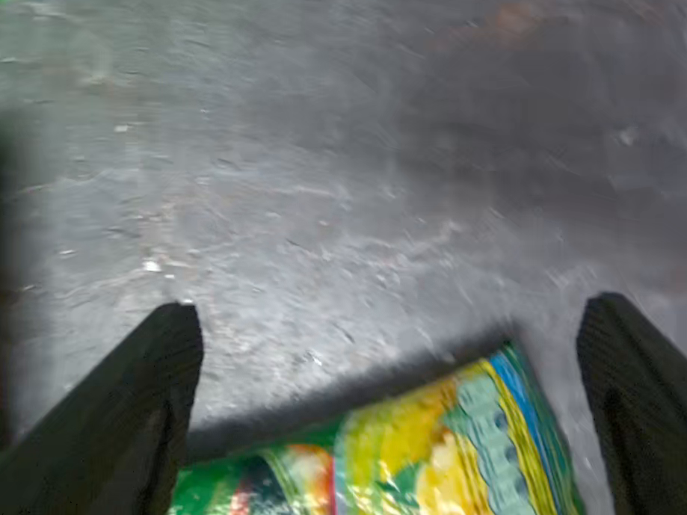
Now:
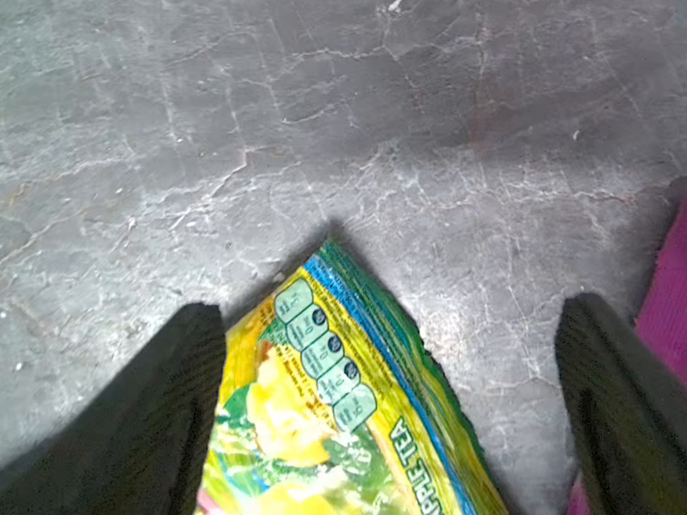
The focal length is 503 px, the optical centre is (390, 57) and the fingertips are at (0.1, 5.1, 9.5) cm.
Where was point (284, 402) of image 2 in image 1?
[453, 494]
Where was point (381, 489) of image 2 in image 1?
out of view
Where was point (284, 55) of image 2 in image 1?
[509, 149]
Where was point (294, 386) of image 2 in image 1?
[465, 481]
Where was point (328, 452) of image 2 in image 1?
out of view
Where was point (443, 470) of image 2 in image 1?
out of view
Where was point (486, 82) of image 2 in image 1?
out of view
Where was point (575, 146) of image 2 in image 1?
out of view
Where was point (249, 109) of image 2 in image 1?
[463, 188]
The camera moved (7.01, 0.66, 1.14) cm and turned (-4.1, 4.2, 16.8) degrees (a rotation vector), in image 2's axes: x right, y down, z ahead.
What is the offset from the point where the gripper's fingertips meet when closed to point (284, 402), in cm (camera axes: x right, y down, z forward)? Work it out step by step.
Match in image 1: (453, 494)
Lens distortion: small
Corrected for the turn = (453, 494) rotated by (4.1, -4.2, -16.8) degrees = (524, 401)
Shift in x = 524 - 284 = 240 px
Pixels from centre = 524 - 390 = 134 px
Depth = (focal length * move right - pixels from centre * move ahead) / shift = (503 * 7.01 - 134 * 1.14) / 240 = (3526.03 - 152.76) / 240 = 3373.27 / 240 = 14.1 cm
Right of the camera ≈ -3.0 cm
Down from the camera ≈ 9.1 cm
From the fingertips = (right, down, depth) - fingertips = (-3.0, 9.1, 14.1) - (0.1, 5.1, 9.5) = (-3.1, 4.0, 4.6) cm
Between the fingers? no
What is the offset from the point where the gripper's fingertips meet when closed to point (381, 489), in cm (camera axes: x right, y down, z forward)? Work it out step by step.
Match in image 1: out of view, so can't triangulate
Depth ≈ 14.5 cm
Right of the camera ≈ -0.2 cm
Down from the camera ≈ 11.7 cm
From the fingertips = (right, down, depth) - fingertips = (-0.2, 11.7, 14.5) - (0.1, 5.1, 9.5) = (-0.3, 6.6, 5.0) cm
Between the fingers? no
